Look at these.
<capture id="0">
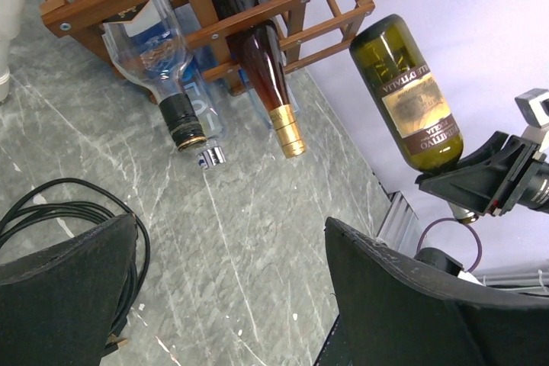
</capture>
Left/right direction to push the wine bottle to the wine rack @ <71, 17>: left.
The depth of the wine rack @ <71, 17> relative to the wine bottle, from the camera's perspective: closer.
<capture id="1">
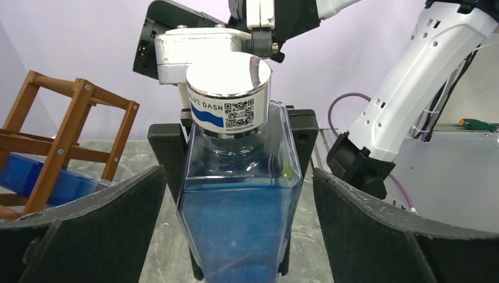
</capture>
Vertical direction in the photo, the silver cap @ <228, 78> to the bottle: down.
